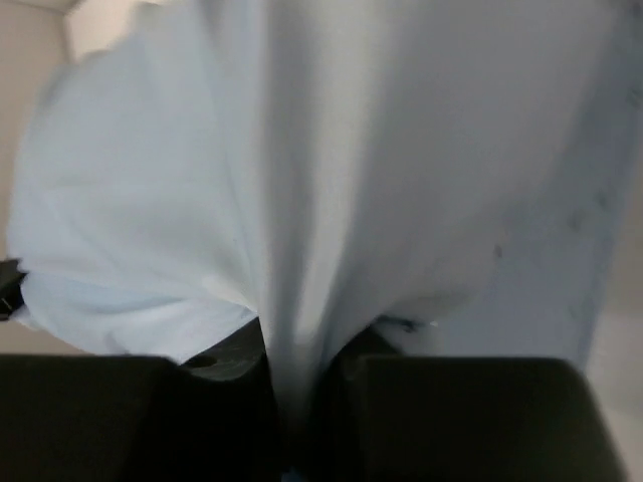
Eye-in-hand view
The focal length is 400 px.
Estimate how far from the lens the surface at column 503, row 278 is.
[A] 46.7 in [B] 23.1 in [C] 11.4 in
C
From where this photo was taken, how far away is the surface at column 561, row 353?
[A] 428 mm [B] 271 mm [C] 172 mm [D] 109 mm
B
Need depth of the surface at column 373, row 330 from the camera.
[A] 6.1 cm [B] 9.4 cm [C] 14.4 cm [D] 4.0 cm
B
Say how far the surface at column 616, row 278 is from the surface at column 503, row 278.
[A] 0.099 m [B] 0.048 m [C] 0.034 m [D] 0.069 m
D
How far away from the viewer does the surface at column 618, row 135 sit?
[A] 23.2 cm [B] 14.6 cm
A
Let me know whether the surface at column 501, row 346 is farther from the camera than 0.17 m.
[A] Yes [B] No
A
